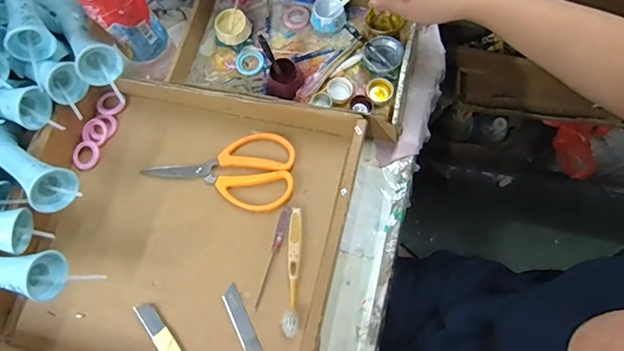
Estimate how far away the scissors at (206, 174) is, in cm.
51.7
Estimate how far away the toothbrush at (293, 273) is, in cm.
46.9
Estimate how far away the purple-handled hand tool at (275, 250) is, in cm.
47.9
